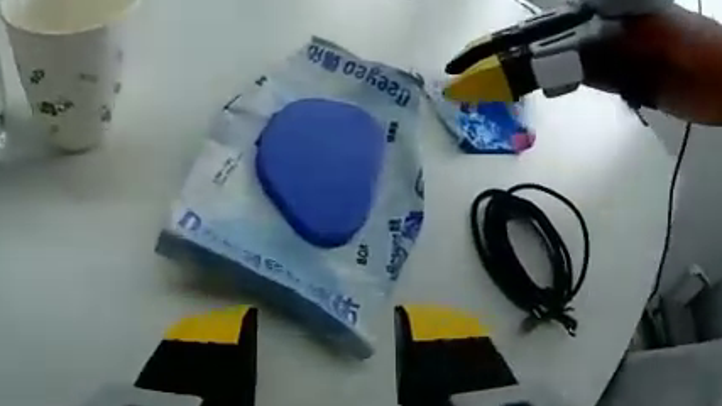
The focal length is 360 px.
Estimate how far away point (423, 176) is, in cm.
25.4
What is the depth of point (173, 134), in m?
0.19
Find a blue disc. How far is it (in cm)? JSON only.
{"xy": [322, 146], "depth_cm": 21.7}
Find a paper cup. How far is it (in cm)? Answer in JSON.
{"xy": [66, 12], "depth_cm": 13.5}
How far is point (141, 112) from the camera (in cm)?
19.3
